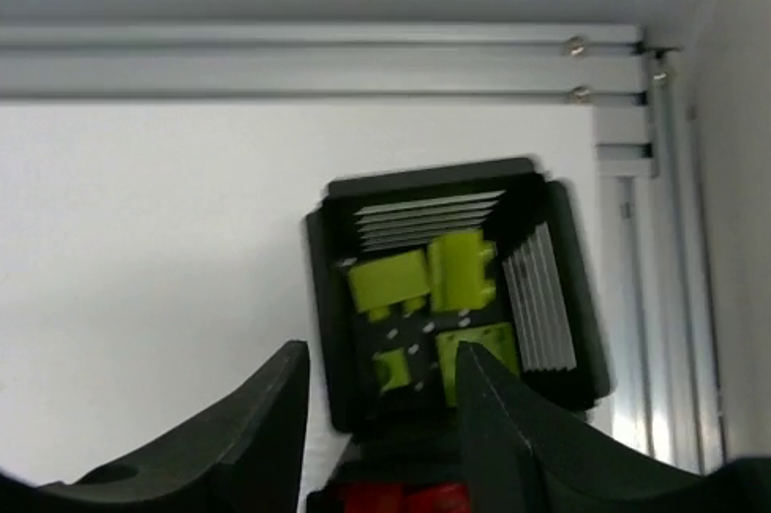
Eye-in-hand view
[request] Measured only along the gripper's pointing direction, how far away from the fingertips is the lime yellow-green lego near (457, 254)?
(a) 3.3 in
(b) 6.7 in
(c) 13.4 in
(d) 26.8 in
[reply] (a)
[request] Tell me if the lime yellow-green lego near (457, 254) is further right than the fingers.
(a) No
(b) Yes
[reply] (b)
